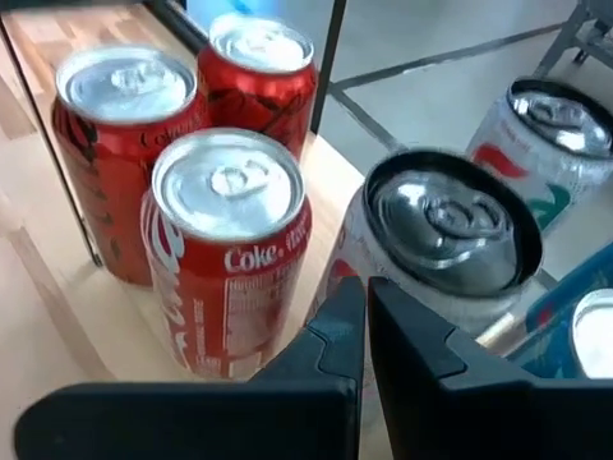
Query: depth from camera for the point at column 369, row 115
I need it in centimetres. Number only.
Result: 192.2
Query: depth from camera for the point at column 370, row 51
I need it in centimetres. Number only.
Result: 229.4
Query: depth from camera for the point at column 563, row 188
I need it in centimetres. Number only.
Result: 15.9
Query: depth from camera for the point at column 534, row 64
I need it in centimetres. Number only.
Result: 258.8
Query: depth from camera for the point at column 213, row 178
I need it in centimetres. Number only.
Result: 15.3
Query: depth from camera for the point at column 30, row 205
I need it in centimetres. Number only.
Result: 33.3
